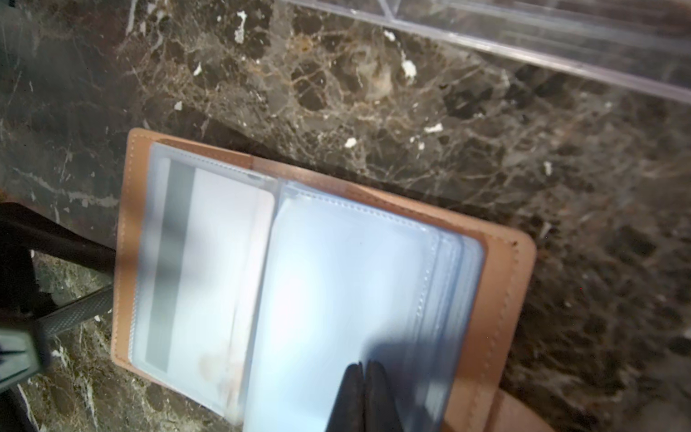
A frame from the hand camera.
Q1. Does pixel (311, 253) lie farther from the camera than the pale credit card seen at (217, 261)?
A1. no

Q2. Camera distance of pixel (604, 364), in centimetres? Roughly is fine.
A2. 7 cm

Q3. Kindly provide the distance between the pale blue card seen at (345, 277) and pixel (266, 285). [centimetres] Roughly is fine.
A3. 3 cm

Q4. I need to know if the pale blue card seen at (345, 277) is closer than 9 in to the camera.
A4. yes

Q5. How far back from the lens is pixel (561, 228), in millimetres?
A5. 76 mm

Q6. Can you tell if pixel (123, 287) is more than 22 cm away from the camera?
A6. no

